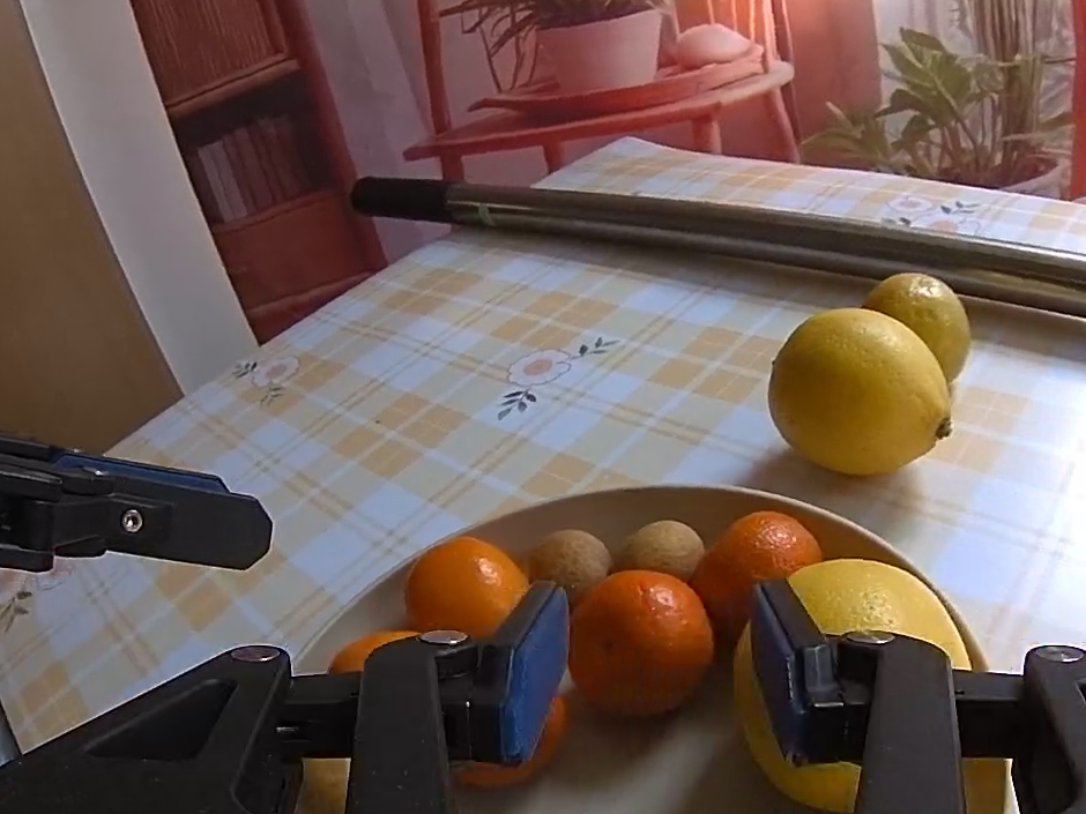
If a caption for this image read 'the orange at (x=641, y=644) is on the right, the round fruit at (x=860, y=398) is on the left', would the caption contain an error?
Yes.

If the photo is cropped starting at the upper edge, would the orange at (x=641, y=644) be removed before the round fruit at (x=860, y=398)?
No.

If I tell you to grab whichever is farther left in the image, which do you take, the round fruit at (x=860, y=398) or the orange at (x=641, y=644)?
The orange.

